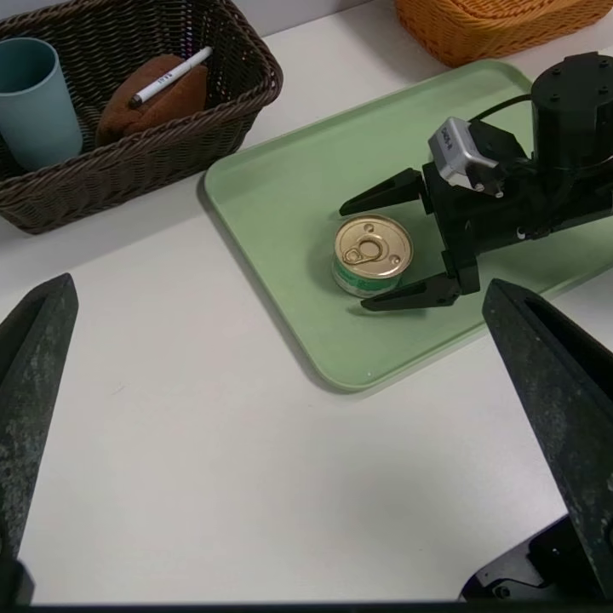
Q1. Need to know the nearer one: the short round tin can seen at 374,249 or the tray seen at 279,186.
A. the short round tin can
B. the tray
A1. A

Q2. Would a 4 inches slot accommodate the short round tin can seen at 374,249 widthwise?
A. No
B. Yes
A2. B

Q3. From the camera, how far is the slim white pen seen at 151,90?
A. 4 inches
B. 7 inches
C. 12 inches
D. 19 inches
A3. D

